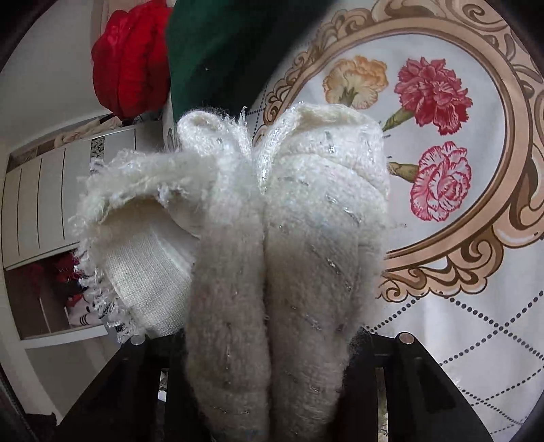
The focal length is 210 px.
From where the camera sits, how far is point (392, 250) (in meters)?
0.127

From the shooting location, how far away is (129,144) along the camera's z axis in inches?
53.91

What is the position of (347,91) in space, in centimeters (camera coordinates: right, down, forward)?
(5.2, -9.5, 11.2)

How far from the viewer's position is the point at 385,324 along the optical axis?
0.460ft

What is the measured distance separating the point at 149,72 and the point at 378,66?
2.837 ft

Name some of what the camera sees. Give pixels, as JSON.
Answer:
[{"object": "cream bedspread", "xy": [476, 340]}]

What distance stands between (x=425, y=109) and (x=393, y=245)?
0.299 feet

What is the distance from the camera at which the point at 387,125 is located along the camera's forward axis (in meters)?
0.102

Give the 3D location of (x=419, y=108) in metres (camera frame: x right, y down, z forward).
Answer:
(0.082, -0.068, 0.079)

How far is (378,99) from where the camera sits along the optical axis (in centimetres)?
9.8

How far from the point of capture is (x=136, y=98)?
611 millimetres

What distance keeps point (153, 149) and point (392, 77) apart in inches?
73.61

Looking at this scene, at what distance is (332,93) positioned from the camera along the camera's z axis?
4.82 inches

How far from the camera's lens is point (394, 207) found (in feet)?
0.393
